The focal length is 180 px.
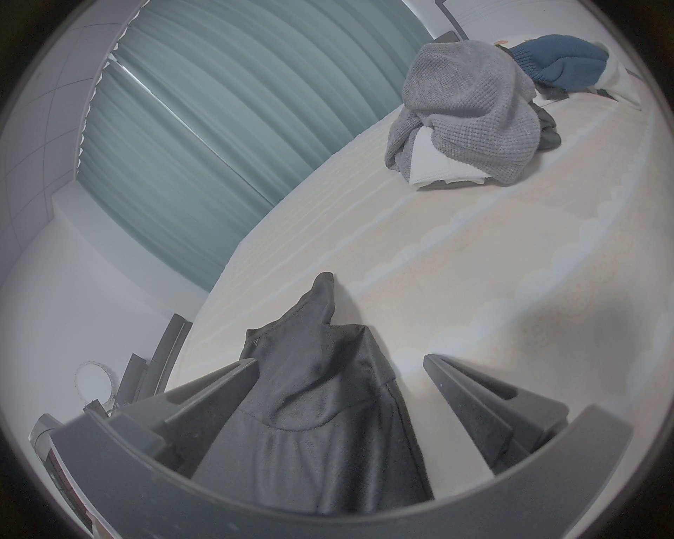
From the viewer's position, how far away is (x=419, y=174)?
0.16 m

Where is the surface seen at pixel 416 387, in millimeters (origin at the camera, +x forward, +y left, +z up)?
(82, -42, -63)

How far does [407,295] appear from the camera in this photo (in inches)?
4.75

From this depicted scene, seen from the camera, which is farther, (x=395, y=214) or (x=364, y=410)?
(x=395, y=214)

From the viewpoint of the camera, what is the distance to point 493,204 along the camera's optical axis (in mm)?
109

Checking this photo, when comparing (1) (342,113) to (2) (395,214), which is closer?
(2) (395,214)

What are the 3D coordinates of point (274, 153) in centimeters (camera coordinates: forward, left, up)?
(109.3, 43.2, 80.3)

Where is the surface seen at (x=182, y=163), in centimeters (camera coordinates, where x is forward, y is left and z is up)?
(105.6, 125.1, 86.1)

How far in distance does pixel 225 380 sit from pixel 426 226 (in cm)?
17.3

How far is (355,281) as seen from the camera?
16.6 cm

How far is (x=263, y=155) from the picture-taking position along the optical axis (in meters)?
1.10

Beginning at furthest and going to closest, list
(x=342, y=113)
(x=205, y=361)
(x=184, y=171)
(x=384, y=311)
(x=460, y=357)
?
(x=184, y=171), (x=342, y=113), (x=205, y=361), (x=384, y=311), (x=460, y=357)

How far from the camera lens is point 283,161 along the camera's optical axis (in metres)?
1.13

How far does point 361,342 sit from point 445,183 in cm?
16.9

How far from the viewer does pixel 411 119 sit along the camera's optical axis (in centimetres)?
18.1

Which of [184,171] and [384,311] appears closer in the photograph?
[384,311]

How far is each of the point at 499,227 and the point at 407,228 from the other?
7.9 cm

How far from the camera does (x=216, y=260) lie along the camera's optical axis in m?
1.76

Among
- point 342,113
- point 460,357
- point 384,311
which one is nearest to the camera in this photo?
point 460,357

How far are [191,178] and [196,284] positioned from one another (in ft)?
4.84

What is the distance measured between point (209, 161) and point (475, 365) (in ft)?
5.59

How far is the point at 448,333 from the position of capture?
8.8 cm

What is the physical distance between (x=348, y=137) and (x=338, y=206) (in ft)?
3.43
